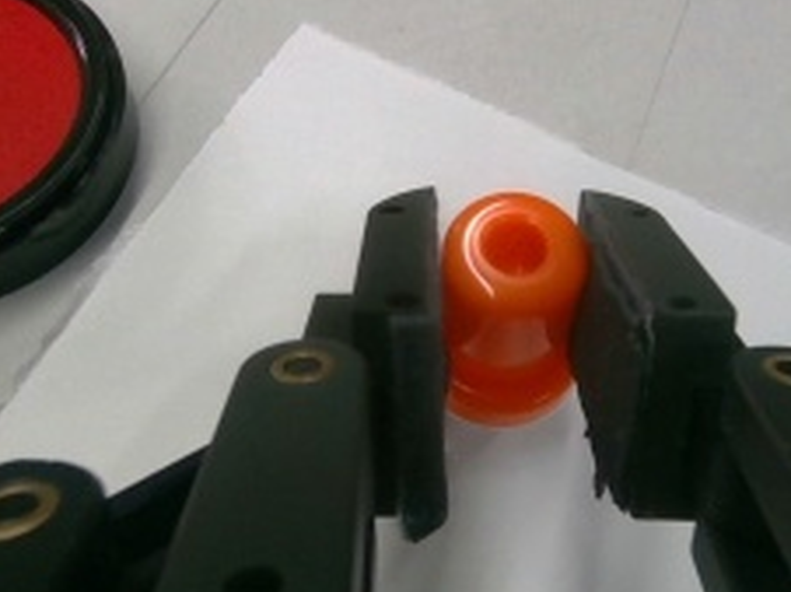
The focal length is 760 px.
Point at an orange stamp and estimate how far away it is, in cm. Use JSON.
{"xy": [512, 310], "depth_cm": 10.0}
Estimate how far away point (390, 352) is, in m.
0.080
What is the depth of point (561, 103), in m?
0.158
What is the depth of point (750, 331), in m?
0.142
